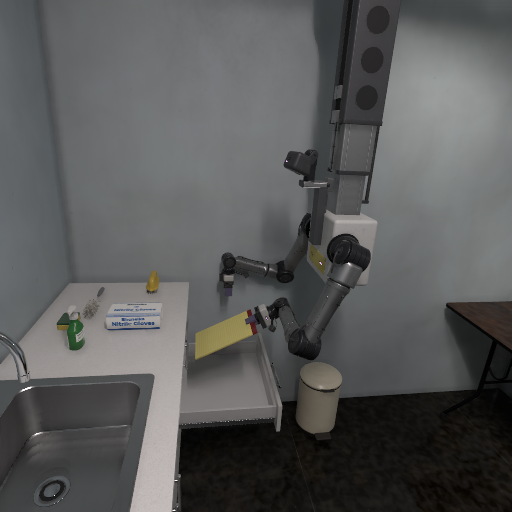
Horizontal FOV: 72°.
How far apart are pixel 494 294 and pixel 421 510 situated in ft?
4.611

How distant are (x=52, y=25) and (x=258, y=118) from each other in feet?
3.196

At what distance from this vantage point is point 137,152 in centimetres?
175.0

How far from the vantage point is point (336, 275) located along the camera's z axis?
4.118 feet

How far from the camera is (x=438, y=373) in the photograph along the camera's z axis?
2.526 meters

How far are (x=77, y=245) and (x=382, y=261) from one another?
173.3 centimetres

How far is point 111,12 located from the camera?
5.071 ft

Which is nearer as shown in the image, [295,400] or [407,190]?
[407,190]

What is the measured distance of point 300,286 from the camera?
2.131m

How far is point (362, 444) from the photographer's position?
2.104m

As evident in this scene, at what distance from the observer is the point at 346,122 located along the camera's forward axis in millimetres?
1283

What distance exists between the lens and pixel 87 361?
126.5 centimetres

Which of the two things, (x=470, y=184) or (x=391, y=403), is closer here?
(x=470, y=184)

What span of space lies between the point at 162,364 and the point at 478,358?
91.66 inches

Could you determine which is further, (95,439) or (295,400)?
(295,400)

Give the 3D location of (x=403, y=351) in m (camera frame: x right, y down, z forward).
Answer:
(1.004, 0.650, 2.413)

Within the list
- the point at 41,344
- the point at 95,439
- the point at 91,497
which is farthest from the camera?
the point at 41,344

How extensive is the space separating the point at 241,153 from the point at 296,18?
0.661 m

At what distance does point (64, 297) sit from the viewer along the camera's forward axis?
1715 mm

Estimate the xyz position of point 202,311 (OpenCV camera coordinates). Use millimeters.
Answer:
(-316, 327, 2092)

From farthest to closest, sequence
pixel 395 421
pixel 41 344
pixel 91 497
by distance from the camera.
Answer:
pixel 395 421 → pixel 41 344 → pixel 91 497

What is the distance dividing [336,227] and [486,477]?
5.705 feet

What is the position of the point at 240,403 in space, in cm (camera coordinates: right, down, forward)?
(-7.5, 71.1, 170.9)
